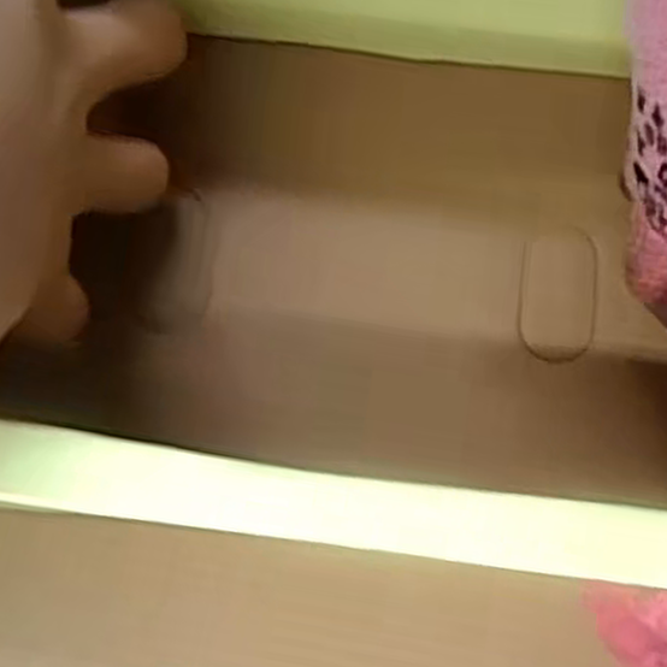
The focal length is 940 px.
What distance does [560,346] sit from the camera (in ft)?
0.811

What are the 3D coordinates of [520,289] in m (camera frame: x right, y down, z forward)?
(0.052, -0.012, 0.254)

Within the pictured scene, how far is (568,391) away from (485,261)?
0.043 metres

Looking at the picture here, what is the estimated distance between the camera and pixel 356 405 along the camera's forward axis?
246 mm

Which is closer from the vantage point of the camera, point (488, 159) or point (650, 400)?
point (650, 400)

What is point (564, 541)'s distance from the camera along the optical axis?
0.135 meters

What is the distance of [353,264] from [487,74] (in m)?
0.068

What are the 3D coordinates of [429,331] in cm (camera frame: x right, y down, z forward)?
(2.6, -0.1, 25.0)

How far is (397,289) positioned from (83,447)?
0.128 m

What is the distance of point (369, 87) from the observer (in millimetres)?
269

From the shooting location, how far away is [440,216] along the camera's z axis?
0.856 ft

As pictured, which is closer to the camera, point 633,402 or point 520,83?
point 633,402

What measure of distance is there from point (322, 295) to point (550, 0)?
9.6 cm

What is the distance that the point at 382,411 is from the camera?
245 mm

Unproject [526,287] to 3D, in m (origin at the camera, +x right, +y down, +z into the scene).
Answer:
(0.054, -0.013, 0.254)

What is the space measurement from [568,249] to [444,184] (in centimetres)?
3.9

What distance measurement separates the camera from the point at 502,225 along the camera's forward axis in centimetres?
25.9

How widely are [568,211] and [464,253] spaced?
32 mm

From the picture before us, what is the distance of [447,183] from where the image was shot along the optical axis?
0.263 meters

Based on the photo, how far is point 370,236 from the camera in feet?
0.852

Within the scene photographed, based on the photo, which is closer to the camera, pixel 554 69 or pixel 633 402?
pixel 633 402
